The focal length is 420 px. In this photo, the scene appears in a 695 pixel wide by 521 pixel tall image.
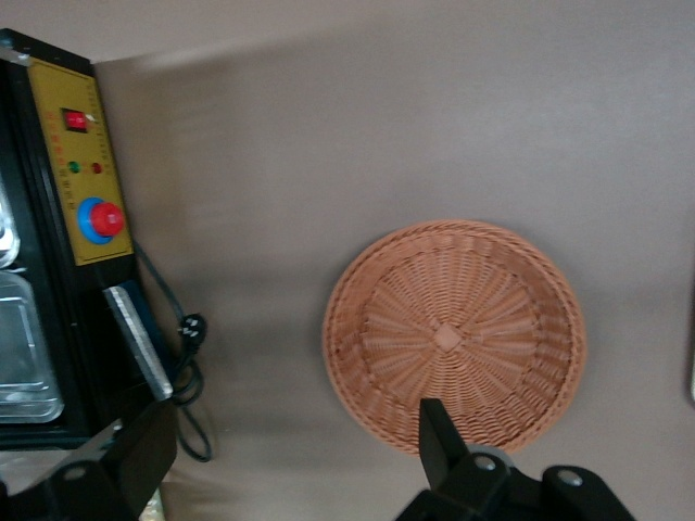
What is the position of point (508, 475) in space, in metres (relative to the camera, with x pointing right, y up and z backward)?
(0.038, -0.051, -0.101)

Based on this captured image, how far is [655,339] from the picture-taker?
495 mm

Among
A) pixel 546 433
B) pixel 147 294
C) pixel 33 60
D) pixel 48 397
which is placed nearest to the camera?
pixel 33 60

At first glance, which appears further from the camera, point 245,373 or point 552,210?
point 245,373

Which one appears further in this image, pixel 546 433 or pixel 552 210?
pixel 546 433

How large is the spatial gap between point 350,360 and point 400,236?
17.3 cm

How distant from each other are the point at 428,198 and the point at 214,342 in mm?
356

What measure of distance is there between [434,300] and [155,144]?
418 millimetres

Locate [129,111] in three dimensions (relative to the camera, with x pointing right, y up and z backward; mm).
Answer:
(-293, 206, -556)

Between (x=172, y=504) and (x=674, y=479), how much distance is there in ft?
2.327

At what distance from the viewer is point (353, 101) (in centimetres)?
50.5

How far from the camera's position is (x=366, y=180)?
20.44 inches

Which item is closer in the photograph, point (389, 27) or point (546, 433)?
point (389, 27)

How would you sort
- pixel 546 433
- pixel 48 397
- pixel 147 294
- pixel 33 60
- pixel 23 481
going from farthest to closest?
1. pixel 23 481
2. pixel 147 294
3. pixel 546 433
4. pixel 48 397
5. pixel 33 60

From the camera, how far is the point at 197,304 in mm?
591

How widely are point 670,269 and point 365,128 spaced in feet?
1.276

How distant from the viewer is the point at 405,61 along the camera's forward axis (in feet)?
1.598

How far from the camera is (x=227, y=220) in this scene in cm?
56.1

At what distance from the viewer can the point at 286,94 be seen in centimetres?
51.8

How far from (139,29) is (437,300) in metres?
0.510

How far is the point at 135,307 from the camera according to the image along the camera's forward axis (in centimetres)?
54.9

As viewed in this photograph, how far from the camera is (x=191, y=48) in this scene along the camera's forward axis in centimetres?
52.8

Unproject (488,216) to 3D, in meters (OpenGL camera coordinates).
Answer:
(0.164, 0.059, -0.502)
